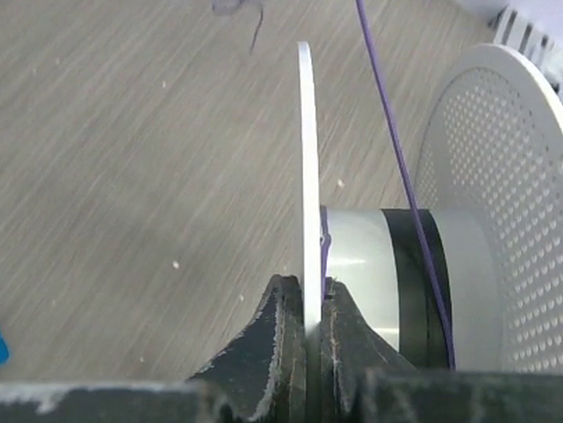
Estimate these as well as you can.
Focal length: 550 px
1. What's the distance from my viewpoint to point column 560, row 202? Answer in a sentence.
Its depth is about 13.0 centimetres.
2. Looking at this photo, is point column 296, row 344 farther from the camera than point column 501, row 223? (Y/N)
N
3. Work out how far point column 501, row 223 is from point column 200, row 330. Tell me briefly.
About 33.1 centimetres, straight-line.
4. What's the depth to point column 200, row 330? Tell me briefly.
Somewhere near 45.0 centimetres.
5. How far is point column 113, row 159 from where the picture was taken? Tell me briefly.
Close to 47.5 centimetres.
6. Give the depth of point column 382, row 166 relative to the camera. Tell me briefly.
Depth: 57.8 centimetres.
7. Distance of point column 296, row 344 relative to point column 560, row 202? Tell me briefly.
7.8 centimetres
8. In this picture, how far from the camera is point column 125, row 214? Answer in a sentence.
Point column 125, row 214 sits about 46.2 centimetres away.
